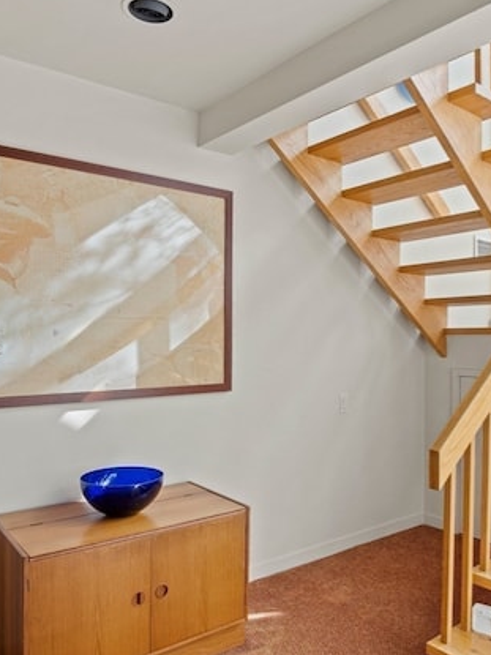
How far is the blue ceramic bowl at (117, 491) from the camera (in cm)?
213.5
